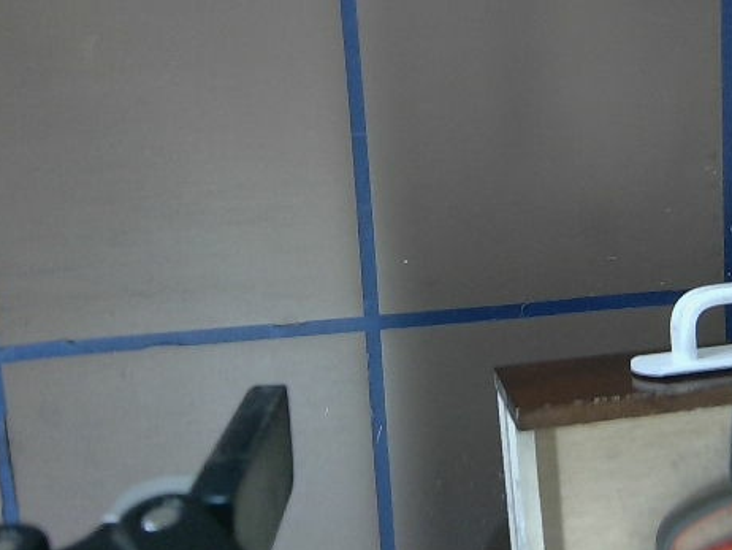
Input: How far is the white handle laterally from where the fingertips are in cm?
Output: 8.6 cm to the right
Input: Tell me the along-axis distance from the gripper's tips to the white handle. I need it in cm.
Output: 16.6 cm
